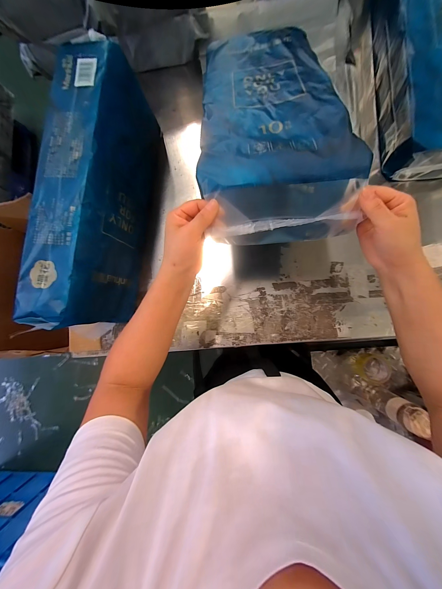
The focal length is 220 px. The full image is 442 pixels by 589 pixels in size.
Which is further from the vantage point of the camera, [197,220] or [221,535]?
[197,220]

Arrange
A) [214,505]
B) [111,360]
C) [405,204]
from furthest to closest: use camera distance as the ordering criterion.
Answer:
[111,360] > [405,204] > [214,505]

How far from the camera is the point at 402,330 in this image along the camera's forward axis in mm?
301

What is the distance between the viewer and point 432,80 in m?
0.448

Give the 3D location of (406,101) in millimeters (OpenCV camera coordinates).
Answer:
(386, -402, 460)

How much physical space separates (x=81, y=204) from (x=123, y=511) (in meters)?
0.430

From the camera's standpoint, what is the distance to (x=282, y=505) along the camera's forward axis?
7.38 inches

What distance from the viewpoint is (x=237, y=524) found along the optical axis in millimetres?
175

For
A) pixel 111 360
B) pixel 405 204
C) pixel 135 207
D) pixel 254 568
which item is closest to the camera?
pixel 254 568

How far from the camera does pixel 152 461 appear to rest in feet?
0.708

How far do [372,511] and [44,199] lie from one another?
60.2cm

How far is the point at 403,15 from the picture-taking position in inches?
18.33

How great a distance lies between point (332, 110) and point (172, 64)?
58.3 cm

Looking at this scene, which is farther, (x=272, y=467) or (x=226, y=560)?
(x=272, y=467)

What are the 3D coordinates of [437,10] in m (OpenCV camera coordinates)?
(0.442, -0.579, 0.449)

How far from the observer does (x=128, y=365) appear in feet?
1.029

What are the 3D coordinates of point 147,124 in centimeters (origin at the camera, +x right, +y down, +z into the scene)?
(-18.2, -42.1, 54.4)

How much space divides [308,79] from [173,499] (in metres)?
0.613

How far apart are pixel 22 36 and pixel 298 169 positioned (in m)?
0.795

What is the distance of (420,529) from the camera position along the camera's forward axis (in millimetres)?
161

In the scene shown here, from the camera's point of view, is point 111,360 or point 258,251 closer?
point 111,360

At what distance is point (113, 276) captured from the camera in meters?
0.486

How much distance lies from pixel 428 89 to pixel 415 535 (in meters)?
0.714
